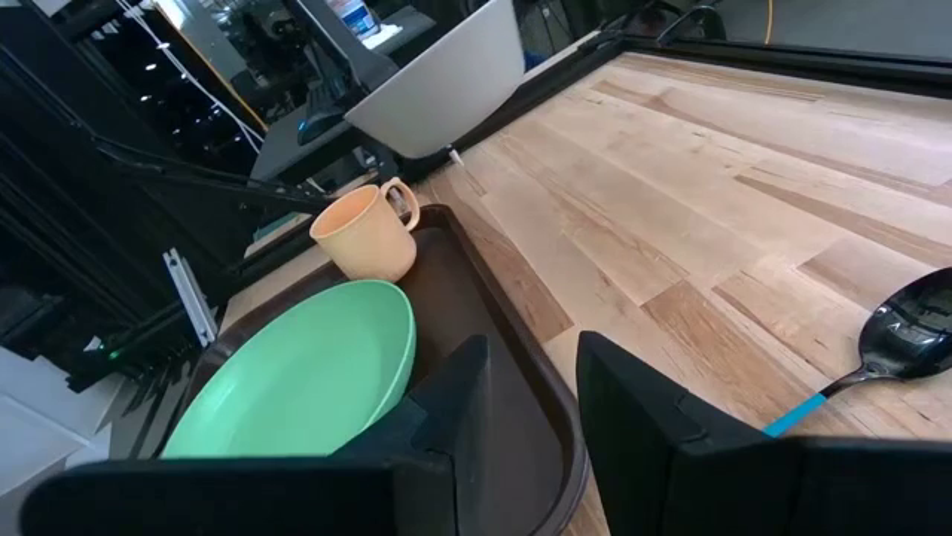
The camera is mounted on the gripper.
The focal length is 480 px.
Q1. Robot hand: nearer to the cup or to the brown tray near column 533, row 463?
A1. the brown tray

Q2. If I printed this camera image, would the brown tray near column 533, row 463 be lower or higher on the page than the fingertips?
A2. lower

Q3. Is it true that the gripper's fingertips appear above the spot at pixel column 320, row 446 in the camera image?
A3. yes

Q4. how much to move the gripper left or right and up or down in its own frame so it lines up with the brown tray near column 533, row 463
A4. 19 mm right, 156 mm down

